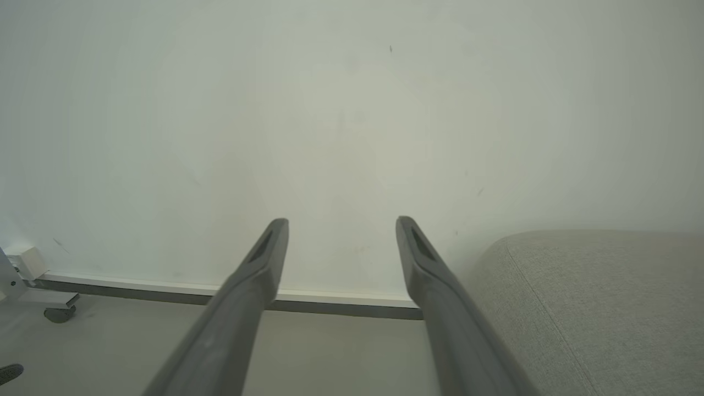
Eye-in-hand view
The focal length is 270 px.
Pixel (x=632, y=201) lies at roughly 47.6 centimetres from the camera.
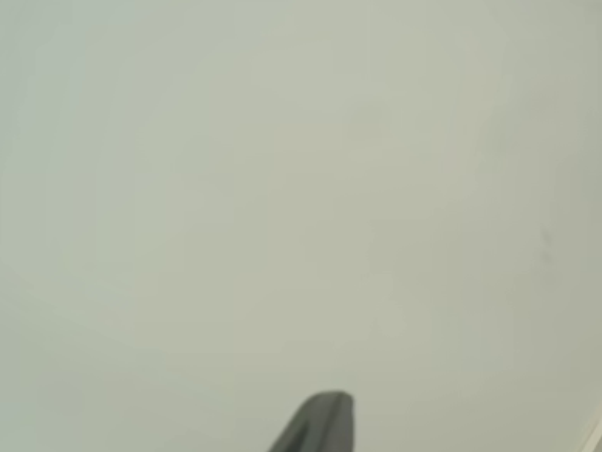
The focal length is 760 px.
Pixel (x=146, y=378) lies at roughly 64.6 centimetres from the camera.
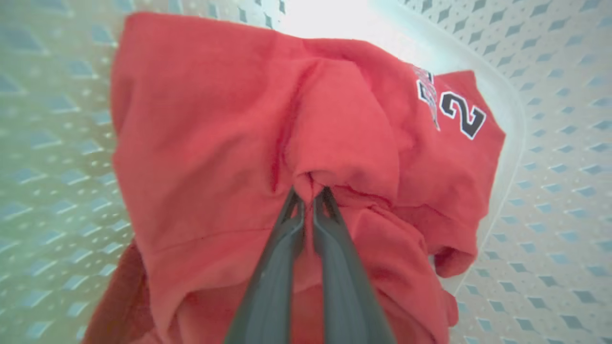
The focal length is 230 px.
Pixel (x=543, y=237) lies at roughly 17.8 centimetres from the camera.
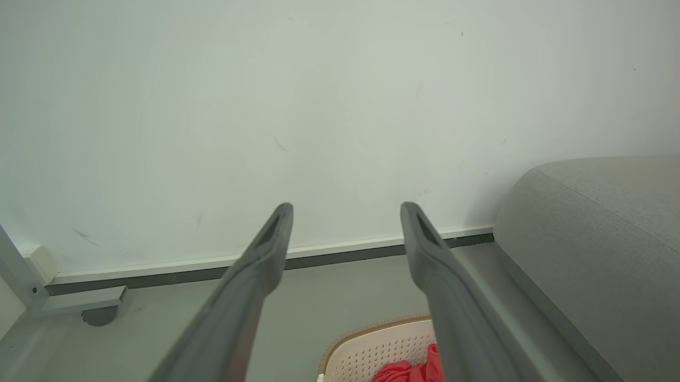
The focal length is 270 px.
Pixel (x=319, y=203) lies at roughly 68.2 centimetres from the camera.
